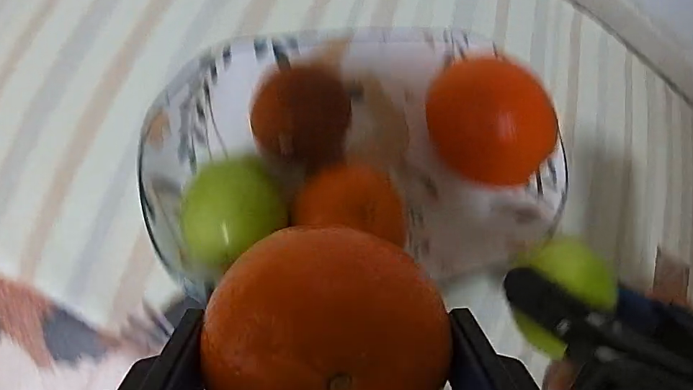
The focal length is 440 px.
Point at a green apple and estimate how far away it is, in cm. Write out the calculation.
Position in the image: (232, 205)
Edge pixels: (184, 237), (271, 177)
Size in the image = √((271 - 184)² + (237 - 177)²) = 106 px
Physical size ≈ 4.9 cm
Distance from the camera = focal length × physical size / size in the image = 440 × 4.9 / 106 = 20.3 cm
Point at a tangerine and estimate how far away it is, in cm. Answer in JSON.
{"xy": [323, 329], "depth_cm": 8.8}
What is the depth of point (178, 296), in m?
0.235
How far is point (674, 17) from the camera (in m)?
0.324
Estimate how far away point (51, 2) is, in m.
0.244
